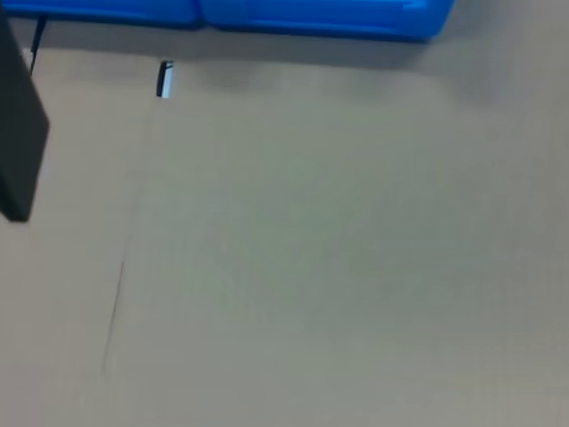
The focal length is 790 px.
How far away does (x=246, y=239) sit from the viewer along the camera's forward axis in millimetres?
449

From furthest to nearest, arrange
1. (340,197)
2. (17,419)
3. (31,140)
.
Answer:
(340,197), (17,419), (31,140)

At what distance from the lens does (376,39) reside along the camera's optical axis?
50.7 centimetres

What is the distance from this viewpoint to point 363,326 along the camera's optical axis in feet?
1.41

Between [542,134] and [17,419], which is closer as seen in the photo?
[17,419]

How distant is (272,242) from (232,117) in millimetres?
86

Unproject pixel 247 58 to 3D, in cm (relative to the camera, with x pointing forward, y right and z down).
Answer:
(50.1, -2.3, -9.8)

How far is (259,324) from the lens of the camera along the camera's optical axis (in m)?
0.43

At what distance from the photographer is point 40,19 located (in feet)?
1.66

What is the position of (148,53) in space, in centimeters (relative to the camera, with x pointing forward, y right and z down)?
(50.0, -8.5, -10.1)

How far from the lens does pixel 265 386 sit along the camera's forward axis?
41.4cm

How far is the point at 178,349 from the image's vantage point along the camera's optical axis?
422 mm

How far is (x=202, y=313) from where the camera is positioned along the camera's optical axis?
1.412ft

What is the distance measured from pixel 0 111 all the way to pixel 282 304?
0.34 metres

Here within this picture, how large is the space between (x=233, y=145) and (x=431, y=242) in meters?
0.13

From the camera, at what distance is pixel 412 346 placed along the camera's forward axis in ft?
1.40

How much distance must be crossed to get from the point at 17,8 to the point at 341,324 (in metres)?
0.27

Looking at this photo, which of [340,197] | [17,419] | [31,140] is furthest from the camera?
[340,197]

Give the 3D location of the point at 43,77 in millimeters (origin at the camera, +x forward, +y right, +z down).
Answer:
(491, -147, -83)

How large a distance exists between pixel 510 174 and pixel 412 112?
0.07m

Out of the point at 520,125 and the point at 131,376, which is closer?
the point at 131,376

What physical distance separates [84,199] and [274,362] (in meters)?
0.14

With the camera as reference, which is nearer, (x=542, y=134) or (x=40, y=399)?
(x=40, y=399)
